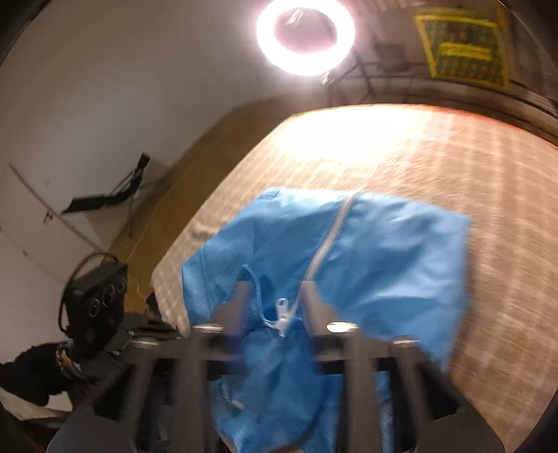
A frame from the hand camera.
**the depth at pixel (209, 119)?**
The depth is 201.2 cm.

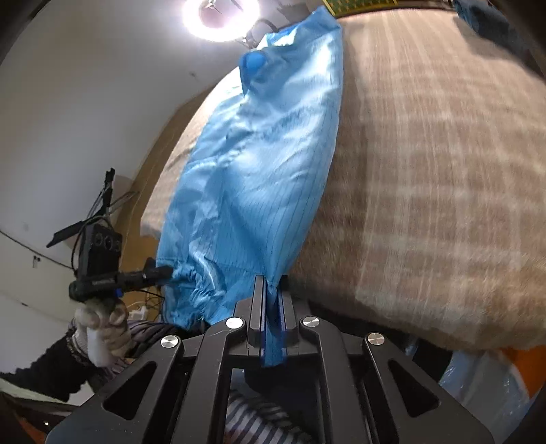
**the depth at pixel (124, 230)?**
The depth is 157.8 cm.

